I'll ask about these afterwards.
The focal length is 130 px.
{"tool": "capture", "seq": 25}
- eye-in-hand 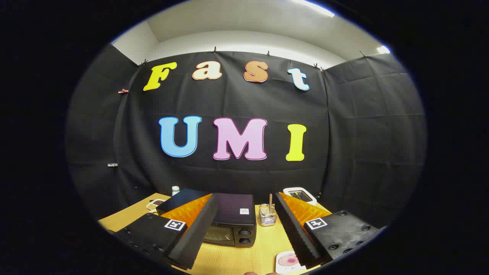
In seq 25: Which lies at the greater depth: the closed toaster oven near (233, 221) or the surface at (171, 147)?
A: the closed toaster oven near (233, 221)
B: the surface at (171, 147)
B
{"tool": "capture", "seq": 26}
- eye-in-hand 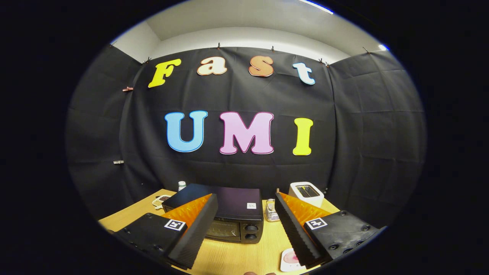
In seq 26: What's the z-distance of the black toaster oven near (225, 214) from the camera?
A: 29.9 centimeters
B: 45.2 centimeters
A
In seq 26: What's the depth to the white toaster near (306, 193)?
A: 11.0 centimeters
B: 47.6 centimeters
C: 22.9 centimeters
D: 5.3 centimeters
B
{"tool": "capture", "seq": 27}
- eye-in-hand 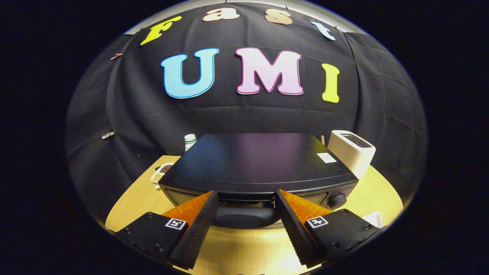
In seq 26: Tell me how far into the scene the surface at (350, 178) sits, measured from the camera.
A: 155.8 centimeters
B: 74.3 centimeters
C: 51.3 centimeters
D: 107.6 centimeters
B
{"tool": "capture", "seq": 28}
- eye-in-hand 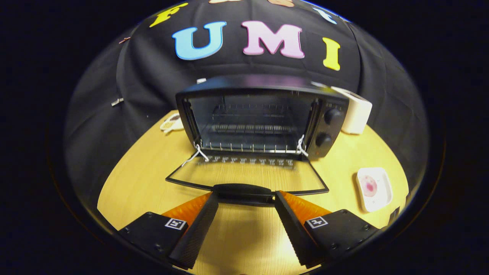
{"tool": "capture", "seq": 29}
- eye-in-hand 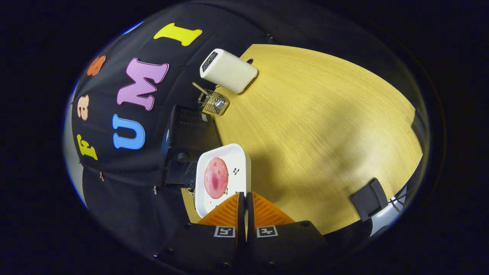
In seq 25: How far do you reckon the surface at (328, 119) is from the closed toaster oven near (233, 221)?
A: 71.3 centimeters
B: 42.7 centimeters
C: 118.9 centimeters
C
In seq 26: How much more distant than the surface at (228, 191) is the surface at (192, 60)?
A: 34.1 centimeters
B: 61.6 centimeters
A
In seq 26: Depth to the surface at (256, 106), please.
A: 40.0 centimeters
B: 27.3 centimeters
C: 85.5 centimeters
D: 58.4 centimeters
C
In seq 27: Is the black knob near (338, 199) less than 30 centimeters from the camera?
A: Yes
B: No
A
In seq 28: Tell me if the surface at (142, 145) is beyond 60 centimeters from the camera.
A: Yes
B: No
B
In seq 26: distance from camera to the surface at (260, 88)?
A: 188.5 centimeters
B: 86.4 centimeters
B
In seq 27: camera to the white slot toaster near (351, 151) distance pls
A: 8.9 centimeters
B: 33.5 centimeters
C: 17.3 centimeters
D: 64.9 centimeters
B
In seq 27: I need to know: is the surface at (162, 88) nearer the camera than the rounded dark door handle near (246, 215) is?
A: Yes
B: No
B
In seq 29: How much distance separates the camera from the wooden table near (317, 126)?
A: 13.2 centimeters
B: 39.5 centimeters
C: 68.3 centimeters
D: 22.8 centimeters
D
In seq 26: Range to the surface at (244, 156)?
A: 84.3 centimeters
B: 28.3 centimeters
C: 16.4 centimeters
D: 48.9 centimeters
A
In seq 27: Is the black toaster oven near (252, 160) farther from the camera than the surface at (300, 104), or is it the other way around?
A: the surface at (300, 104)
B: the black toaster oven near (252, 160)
A
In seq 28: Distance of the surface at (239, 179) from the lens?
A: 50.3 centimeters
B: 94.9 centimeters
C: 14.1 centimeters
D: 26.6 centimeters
D
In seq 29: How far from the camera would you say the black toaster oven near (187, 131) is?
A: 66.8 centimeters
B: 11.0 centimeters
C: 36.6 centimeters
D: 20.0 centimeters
C
